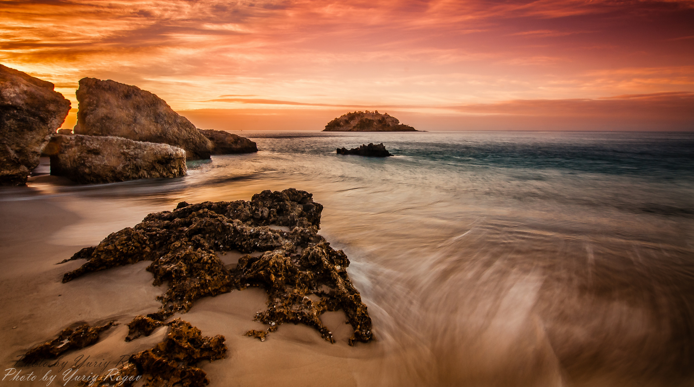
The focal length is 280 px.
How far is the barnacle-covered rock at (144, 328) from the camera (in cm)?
203.3
